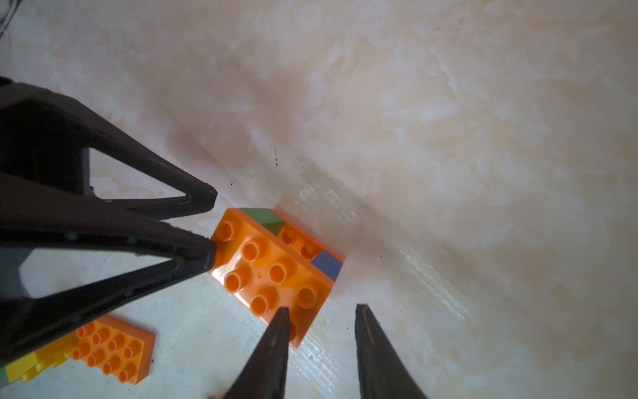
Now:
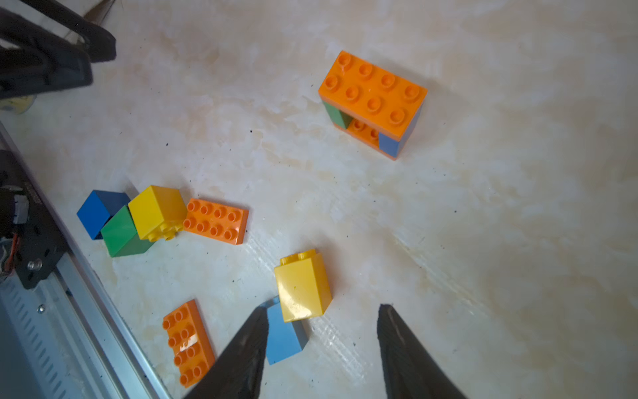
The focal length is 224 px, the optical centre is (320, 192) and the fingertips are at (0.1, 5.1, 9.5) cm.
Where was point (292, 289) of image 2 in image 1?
out of view
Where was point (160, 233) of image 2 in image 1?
[36, 372]
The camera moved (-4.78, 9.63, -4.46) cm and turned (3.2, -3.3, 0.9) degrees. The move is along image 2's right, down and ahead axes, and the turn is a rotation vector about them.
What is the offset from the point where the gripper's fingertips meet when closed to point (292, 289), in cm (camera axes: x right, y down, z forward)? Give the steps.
Same point in image 1: out of view, so can't triangulate
Depth ≈ 17.1 cm
Right of the camera ≈ -2.2 cm
Down from the camera ≈ 6.9 cm
From the fingertips = (right, down, depth) - fingertips = (-2.2, 6.9, 17.1) - (0.1, 5.1, 9.5) = (-2.3, 1.8, 7.6) cm
If I closed now, would that point be between the fingertips? no
